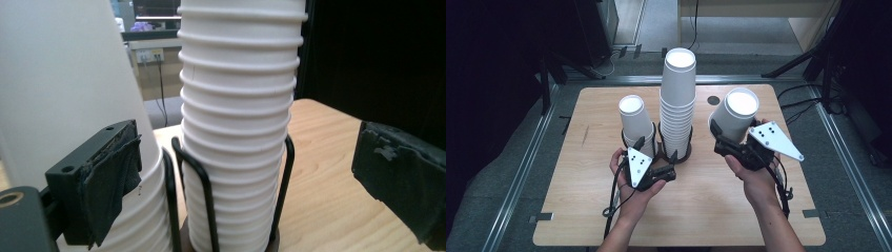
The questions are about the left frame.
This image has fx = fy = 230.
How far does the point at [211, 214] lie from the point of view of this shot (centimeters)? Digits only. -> 18.0
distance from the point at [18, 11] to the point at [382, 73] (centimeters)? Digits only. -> 135.0
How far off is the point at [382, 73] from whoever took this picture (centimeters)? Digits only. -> 110.6
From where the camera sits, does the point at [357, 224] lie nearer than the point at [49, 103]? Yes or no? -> No
